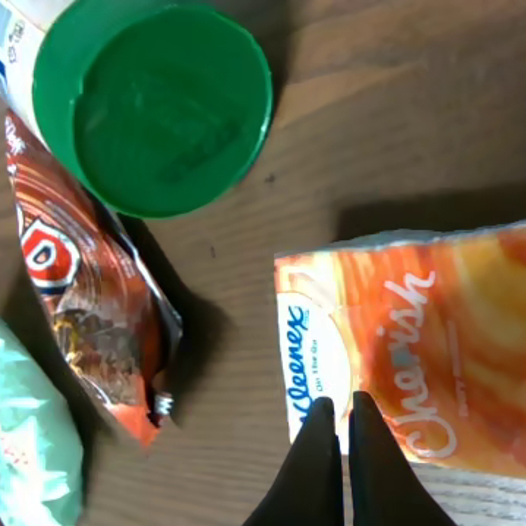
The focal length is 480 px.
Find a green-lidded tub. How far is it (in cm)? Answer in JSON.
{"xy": [153, 101], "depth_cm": 12.9}
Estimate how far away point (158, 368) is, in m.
0.170
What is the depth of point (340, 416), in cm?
11.4
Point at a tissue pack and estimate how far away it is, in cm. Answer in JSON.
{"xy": [454, 352], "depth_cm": 9.9}
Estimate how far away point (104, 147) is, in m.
0.127
